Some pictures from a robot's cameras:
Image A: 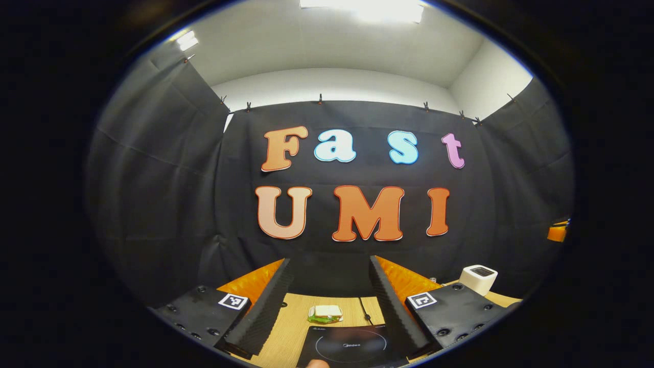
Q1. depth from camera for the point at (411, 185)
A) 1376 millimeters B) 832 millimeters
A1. B

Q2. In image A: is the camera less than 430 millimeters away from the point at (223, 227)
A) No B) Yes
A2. A

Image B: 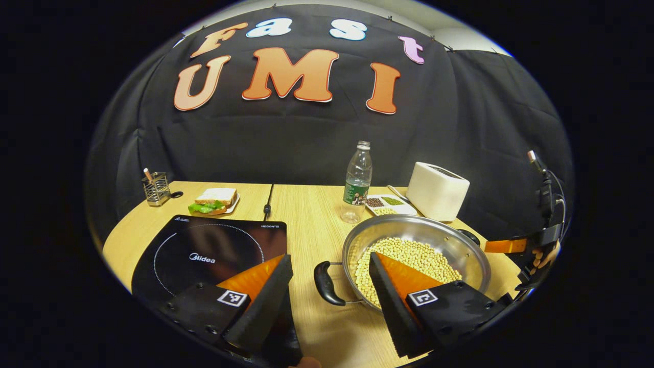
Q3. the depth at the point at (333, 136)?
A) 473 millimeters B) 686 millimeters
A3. B

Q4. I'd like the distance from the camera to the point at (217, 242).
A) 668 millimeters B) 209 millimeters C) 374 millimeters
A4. B

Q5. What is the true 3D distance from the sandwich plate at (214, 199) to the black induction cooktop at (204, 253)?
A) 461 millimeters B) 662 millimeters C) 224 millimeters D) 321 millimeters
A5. C

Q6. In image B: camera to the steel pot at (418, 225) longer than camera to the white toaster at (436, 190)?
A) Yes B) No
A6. B

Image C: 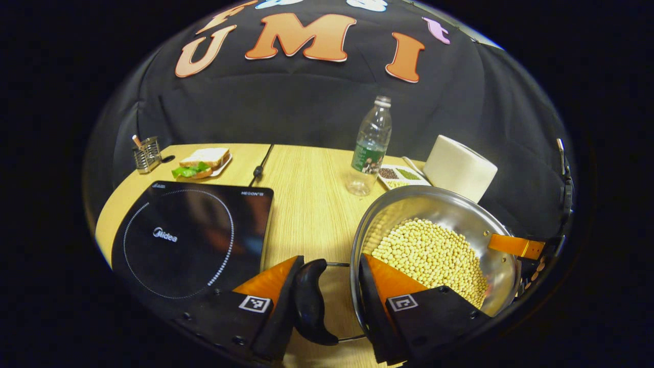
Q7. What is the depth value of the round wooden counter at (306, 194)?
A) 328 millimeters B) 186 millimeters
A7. A

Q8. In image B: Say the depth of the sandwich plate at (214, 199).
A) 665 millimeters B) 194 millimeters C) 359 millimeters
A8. C

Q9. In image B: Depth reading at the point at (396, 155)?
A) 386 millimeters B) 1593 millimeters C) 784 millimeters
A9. C

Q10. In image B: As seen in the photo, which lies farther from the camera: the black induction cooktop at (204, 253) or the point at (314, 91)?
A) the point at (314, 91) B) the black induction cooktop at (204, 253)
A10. A

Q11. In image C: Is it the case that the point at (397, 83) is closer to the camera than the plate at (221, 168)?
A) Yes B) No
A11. B

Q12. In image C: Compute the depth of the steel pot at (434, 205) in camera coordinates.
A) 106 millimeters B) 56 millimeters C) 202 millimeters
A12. C

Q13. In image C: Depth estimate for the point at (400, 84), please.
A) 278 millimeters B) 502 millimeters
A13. B

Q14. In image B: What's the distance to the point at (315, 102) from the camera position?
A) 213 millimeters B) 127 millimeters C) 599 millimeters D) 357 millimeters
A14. C

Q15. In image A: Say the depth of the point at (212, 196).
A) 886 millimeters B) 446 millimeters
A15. A

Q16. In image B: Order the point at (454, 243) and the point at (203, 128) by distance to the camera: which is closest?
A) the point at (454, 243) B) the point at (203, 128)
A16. A

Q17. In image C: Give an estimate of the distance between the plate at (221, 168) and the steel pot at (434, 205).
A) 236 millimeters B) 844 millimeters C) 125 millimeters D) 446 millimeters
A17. D

